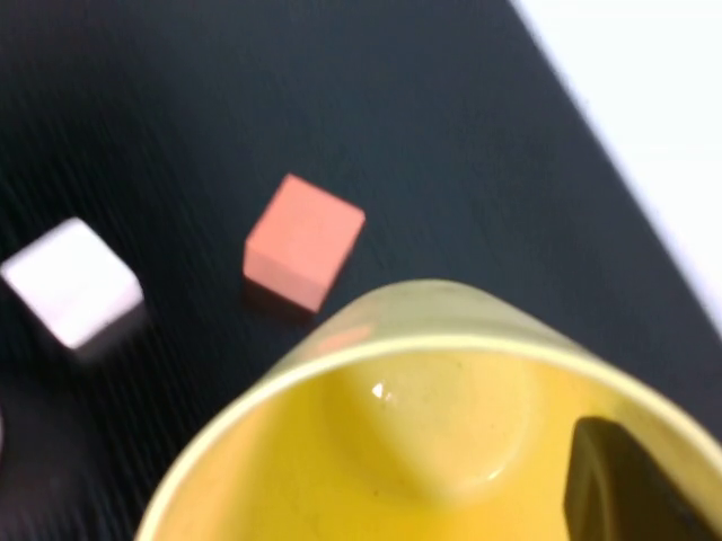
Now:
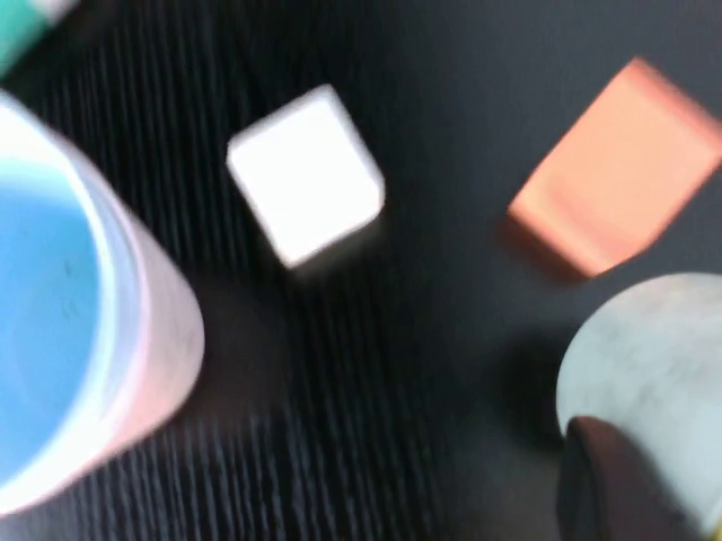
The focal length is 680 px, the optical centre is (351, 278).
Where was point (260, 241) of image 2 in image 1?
[40, 337]
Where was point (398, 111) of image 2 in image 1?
[140, 220]
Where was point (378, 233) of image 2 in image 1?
[140, 312]
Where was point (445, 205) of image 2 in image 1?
[189, 282]
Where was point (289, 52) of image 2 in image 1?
[43, 189]
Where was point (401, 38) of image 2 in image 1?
[132, 168]
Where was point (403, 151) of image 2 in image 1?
[149, 248]
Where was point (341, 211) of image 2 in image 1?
[105, 299]
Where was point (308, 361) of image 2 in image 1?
[97, 423]
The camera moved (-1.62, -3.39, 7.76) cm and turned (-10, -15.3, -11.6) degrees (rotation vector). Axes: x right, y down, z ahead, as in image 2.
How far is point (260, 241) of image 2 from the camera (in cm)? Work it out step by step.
Same point in image 1: (40, 337)
Lens distortion: small
Corrected for the turn = (40, 337) rotated by (10, 15.3, 11.6) degrees = (244, 176)
Shift in y = 176 - 241 = -65 px
Pixels from centre = 176 - 278 = -102 px
Depth = (focal length × move down - pixels from centre × move ahead) / shift = (680 × (-3.39) - (-102) × 7.76) / (-65) = (-2305.2 - (-791.52)) / (-65) = -1513.68 / (-65) = 23.3 cm
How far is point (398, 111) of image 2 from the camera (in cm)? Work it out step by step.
Same point in image 1: (140, 220)
Lens distortion: small
Corrected for the turn = (140, 220) rotated by (10, 15.3, 11.6) degrees = (351, 79)
Shift in x = 351 - 398 = -47 px
Pixels from centre = 351 - 351 = 0 px
Depth = (focal length × move right - pixels from centre × move ahead) / shift = (680 × (-1.62) - 0 × 7.76) / (-47) = (-1101.6 - 0) / (-47) = -1101.6 / (-47) = 23.4 cm
